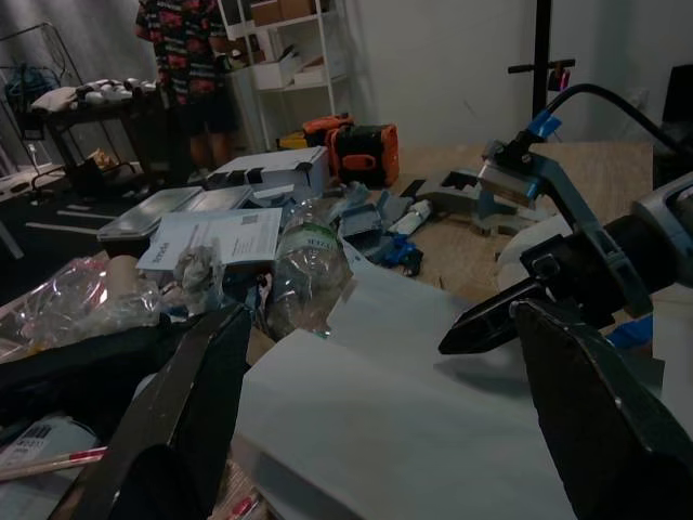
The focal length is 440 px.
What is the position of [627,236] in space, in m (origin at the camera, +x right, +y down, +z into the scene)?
(0.155, -0.009, 0.246)

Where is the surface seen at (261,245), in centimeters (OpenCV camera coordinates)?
(-8.8, -0.7, 42.9)

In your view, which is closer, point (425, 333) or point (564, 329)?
point (564, 329)

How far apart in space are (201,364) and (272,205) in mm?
518

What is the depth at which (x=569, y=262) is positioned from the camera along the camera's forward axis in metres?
0.250

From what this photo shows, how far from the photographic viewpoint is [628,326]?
313mm

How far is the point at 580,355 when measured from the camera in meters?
0.078

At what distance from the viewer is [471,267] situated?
42.2cm

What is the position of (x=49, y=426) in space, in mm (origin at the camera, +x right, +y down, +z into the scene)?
(-210, 121, 302)

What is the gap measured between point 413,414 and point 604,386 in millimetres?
151

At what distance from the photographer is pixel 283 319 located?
0.366 metres

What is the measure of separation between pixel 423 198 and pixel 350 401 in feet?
1.158

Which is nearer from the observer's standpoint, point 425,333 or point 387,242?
point 425,333

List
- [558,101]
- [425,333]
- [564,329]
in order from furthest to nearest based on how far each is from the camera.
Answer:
[425,333], [558,101], [564,329]

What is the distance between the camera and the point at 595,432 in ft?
0.236

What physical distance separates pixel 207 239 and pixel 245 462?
0.273m

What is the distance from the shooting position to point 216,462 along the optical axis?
7.7 centimetres

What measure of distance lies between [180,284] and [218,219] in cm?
10.8

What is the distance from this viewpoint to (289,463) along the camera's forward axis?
197mm

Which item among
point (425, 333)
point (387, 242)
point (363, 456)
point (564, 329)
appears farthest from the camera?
point (387, 242)

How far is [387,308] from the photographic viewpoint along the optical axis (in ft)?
1.135

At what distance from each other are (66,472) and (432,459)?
0.813 ft

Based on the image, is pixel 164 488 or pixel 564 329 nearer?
pixel 164 488
